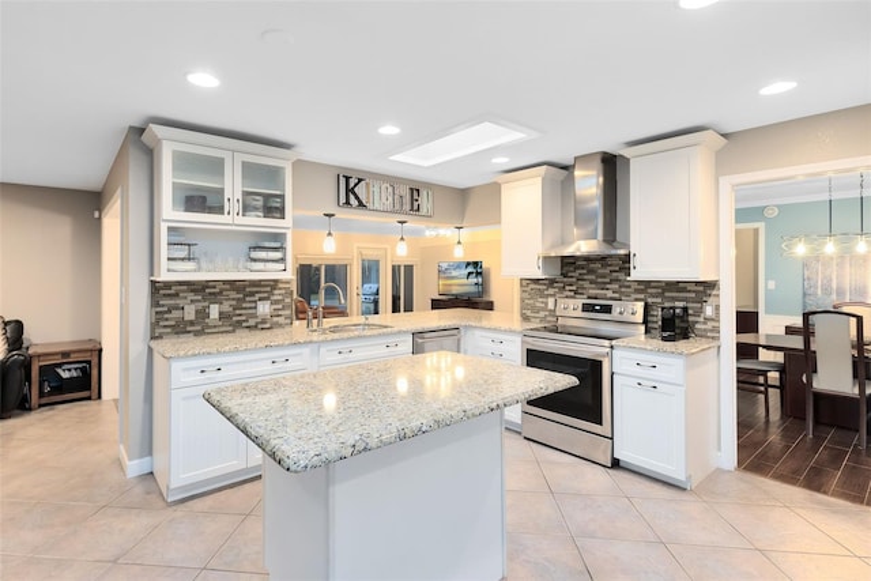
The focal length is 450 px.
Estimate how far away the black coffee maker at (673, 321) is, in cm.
318.6
